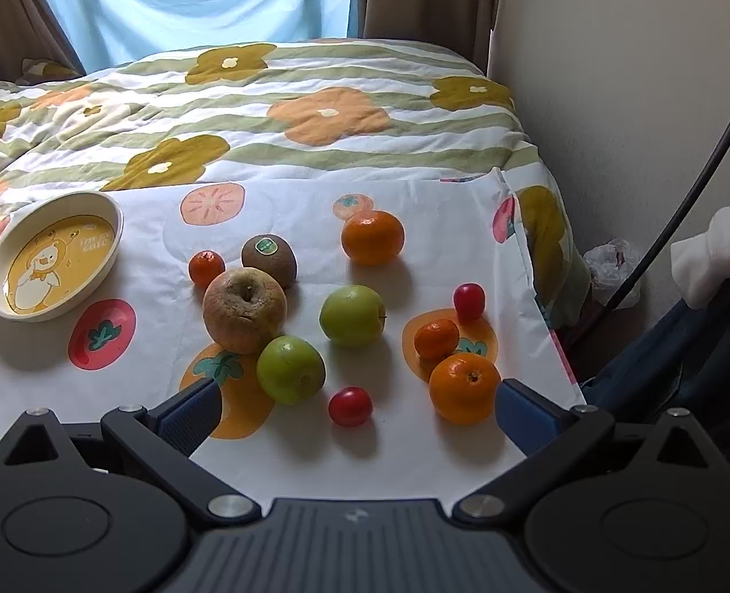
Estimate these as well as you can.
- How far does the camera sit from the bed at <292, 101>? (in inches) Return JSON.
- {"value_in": 39.1}
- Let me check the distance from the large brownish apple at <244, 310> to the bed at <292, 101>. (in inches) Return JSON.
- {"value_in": 33.1}
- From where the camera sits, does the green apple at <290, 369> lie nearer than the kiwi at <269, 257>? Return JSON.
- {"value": true}
